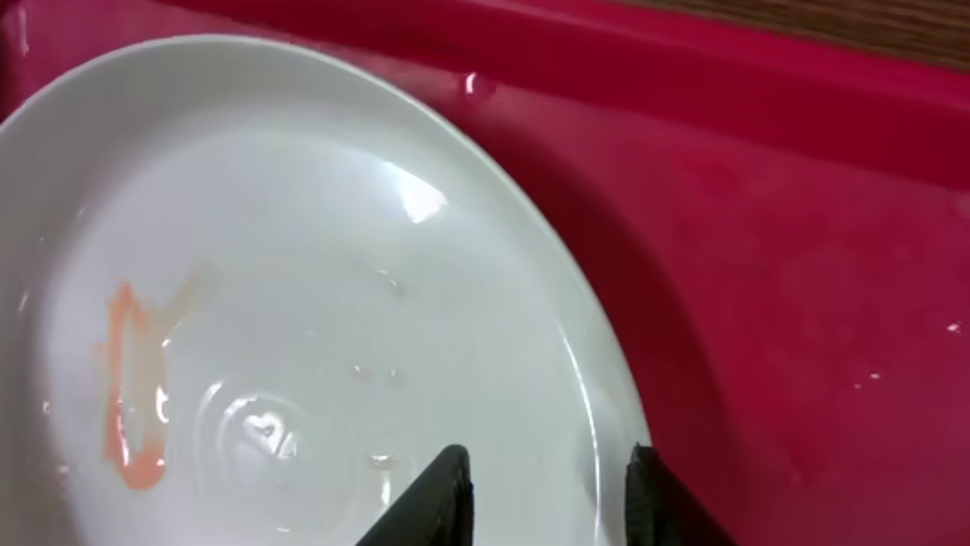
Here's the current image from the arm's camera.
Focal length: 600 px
Distance of the tray at x=845, y=219 from the lens? Roughly 0.106 m
Teleop question: on the wrist feed, do I drive up or down to aim at the tray at x=845, y=219? Up
am i left of the white plate at x=368, y=328 Nope
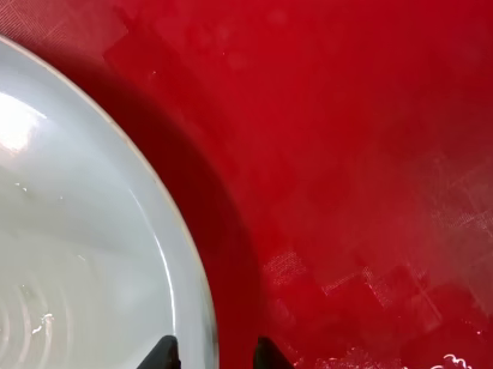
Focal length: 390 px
Distance of the white plate at x=20, y=277 from the lens? Roughly 0.121 m
am i left of the white plate at x=20, y=277 Nope
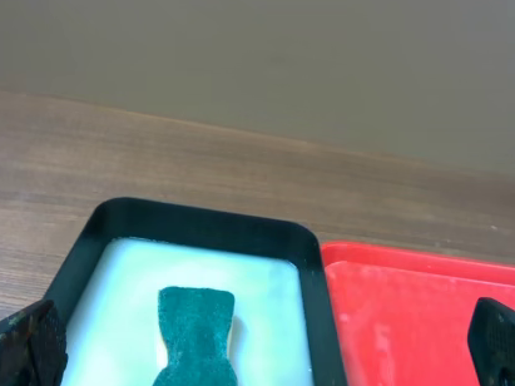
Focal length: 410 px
Distance of the sponge at x=196, y=377 from the lens? Roughly 0.232 m
am i left of the red tray at x=405, y=291 Yep
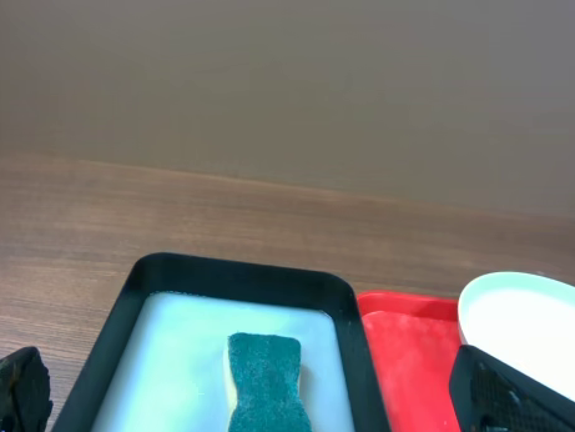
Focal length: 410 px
Distance of the sponge at x=270, y=423 from the lens? Roughly 0.238 m
am i left of the sponge at x=270, y=423 Yep
